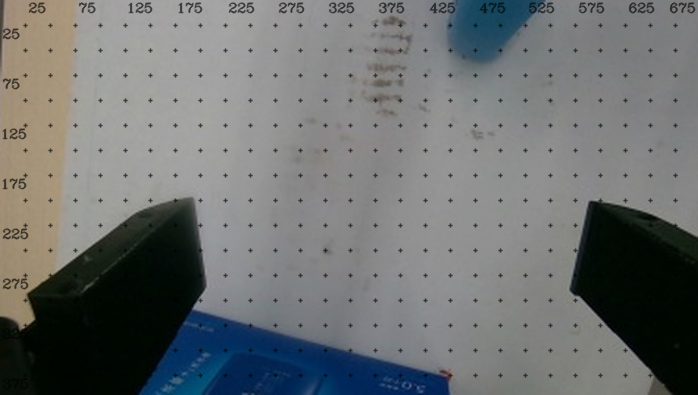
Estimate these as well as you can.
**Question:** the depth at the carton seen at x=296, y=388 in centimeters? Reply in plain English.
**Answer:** Along the camera's viewing axis, the carton seen at x=296, y=388 is 26.9 cm out.

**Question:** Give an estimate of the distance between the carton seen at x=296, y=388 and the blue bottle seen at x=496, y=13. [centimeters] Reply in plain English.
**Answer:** Between the carton seen at x=296, y=388 and the blue bottle seen at x=496, y=13, the distance is 25.9 cm.

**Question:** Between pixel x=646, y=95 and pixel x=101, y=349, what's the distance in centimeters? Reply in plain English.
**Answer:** From pixel x=646, y=95 to pixel x=101, y=349 it is 33.8 cm.

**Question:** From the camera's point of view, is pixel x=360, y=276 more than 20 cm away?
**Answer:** Yes

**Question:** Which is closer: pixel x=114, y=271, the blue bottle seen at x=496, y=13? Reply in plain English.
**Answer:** Comparing how far pixel x=114, y=271 and the blue bottle seen at x=496, y=13 are from the camera, the nearer is pixel x=114, y=271.

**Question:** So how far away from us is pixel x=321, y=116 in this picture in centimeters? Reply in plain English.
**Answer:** In this image, the depth of pixel x=321, y=116 is roughly 31.2 cm.

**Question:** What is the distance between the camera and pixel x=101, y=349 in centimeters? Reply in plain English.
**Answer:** From the viewpoint of this photo, pixel x=101, y=349 is 6.3 cm away.

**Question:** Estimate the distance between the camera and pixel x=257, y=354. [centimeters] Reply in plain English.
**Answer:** In this image, the depth of pixel x=257, y=354 is roughly 29.9 cm.

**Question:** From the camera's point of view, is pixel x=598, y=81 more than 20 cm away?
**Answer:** Yes

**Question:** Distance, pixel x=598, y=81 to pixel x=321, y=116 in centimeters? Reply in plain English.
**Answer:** distance from pixel x=598, y=81 to pixel x=321, y=116 is roughly 19.8 cm

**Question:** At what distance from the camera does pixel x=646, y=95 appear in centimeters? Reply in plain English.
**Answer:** From the look of it, pixel x=646, y=95 is 27.7 cm from the camera.

